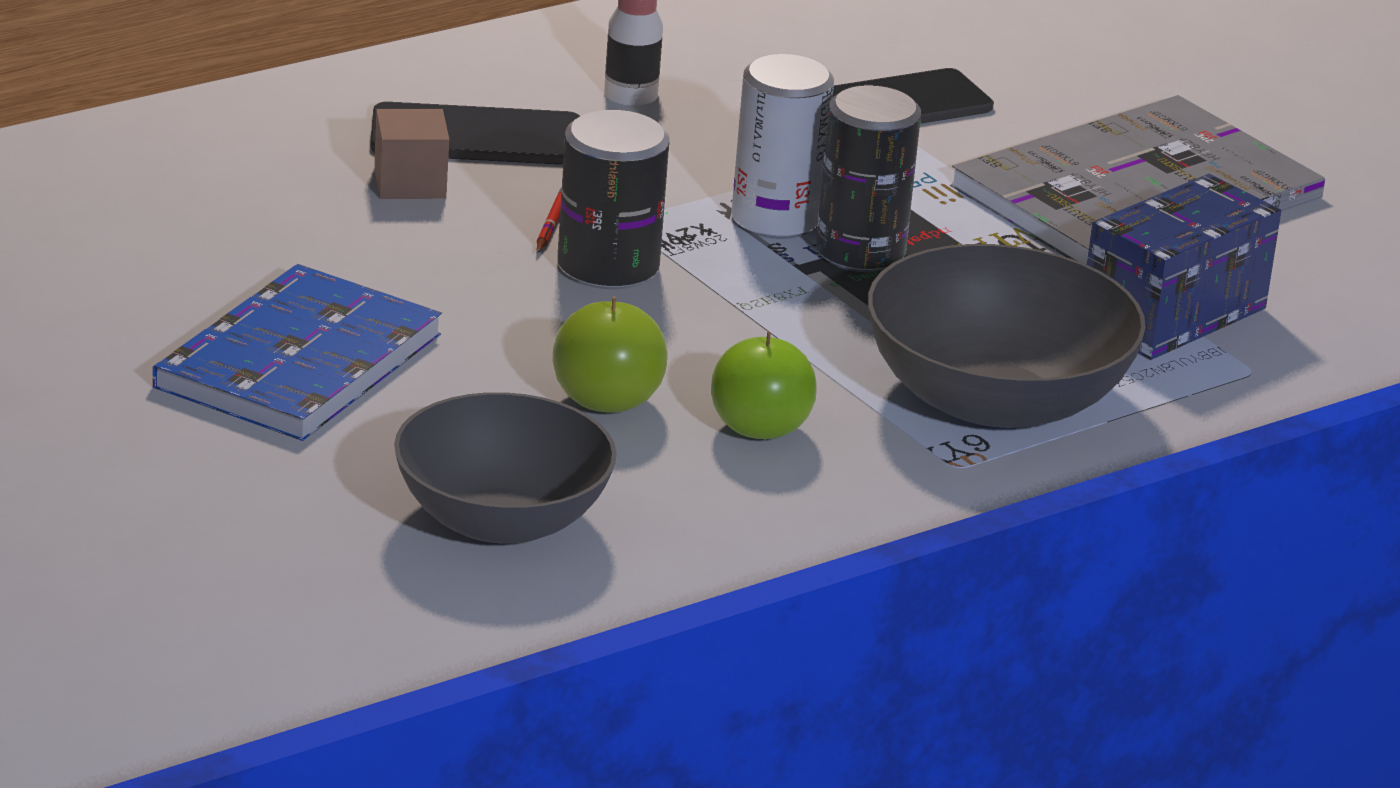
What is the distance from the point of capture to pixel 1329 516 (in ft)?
8.48

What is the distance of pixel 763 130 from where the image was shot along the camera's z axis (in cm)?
310.8

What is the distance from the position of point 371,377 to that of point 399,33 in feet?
8.31

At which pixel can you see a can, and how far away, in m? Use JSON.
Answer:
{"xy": [868, 178], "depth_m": 3.075}

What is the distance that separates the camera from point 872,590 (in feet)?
7.80

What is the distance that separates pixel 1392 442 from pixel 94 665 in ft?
2.62

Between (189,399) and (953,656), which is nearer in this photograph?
(953,656)

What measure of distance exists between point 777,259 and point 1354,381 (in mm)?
425

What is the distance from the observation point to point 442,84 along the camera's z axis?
333.3 cm

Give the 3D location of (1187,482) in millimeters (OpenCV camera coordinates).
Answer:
(282, 51, 2492)

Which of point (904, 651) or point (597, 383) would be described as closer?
point (904, 651)

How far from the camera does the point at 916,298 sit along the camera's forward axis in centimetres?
301.0

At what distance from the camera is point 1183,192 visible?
308.3 cm

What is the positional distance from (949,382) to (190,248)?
0.58 metres

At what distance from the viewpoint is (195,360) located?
2906 millimetres

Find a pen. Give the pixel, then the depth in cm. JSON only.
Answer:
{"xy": [549, 223], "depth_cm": 313.2}

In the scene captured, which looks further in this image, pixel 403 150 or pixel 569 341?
pixel 403 150

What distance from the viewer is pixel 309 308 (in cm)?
297.9

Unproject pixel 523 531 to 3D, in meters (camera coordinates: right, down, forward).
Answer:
(-0.112, 0.087, 2.731)
